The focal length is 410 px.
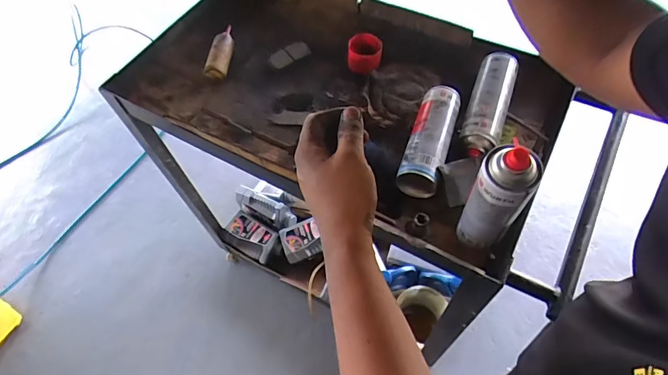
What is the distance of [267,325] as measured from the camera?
1277 mm

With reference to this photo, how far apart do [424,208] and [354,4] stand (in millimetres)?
507

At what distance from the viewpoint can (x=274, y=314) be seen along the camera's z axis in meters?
1.283

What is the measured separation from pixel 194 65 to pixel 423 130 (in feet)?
1.644

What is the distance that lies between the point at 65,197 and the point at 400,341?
69.17 inches

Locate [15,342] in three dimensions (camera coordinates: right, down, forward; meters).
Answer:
(-1.059, 0.515, 1.377)

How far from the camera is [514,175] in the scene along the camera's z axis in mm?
456

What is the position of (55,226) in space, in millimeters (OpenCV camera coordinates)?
(-1074, 149, 1595)

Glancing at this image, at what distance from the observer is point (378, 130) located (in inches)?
28.96

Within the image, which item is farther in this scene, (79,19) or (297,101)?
(79,19)

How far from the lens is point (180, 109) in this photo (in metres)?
0.803

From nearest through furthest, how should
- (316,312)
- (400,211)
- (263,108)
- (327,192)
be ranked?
(327,192) → (400,211) → (263,108) → (316,312)

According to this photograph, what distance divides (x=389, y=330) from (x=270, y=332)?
1033 mm

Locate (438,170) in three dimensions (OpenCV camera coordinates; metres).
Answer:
(0.158, -0.026, 0.624)

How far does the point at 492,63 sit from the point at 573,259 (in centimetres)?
35.0

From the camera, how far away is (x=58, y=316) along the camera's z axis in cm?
140.7

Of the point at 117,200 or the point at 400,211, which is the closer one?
the point at 400,211

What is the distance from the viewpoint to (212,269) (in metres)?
1.541

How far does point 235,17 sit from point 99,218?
101.3cm

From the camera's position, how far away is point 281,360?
124.9 cm

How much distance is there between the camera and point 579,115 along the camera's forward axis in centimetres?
130.7

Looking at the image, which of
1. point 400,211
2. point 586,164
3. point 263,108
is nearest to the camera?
point 400,211

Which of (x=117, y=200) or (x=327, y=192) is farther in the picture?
(x=117, y=200)
